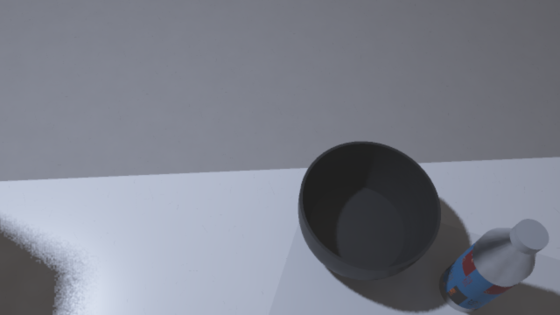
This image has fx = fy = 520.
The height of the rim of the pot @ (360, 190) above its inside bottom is 3.0in.
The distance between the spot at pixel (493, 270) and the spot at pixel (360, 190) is 8.2in.
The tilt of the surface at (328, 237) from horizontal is 0 deg.
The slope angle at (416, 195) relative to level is 80 deg.
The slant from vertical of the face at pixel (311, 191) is 17 deg.
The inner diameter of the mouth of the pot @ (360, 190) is 6.0in.
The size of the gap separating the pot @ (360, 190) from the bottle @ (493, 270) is 1.4in.
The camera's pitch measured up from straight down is 31 deg.
